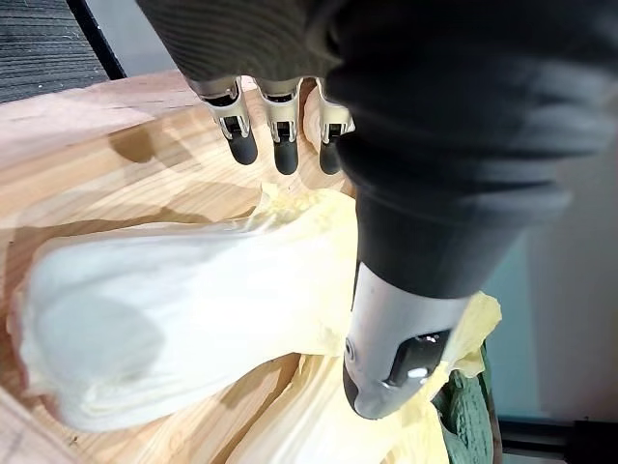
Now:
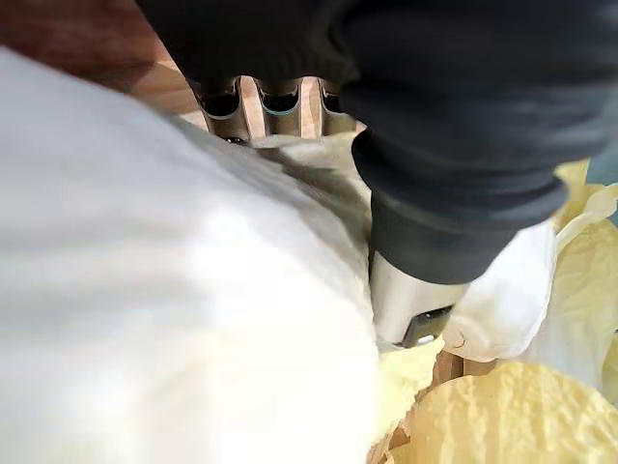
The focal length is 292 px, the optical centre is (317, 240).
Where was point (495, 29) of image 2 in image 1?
on the gripper
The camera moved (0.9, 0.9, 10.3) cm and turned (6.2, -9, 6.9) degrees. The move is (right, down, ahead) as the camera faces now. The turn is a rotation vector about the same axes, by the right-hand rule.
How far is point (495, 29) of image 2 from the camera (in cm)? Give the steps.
Same point in image 1: it moves with the camera, so can't triangulate
Estimated depth ≈ 4.1 cm
